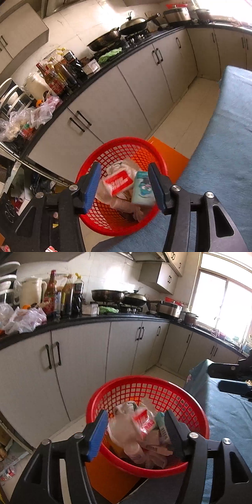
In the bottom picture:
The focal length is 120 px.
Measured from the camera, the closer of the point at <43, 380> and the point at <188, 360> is the point at <43, 380>.
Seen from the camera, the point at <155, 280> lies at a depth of 115.2 cm.
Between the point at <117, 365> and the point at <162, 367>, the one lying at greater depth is the point at <162, 367>.
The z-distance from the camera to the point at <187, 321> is 158.3 cm.
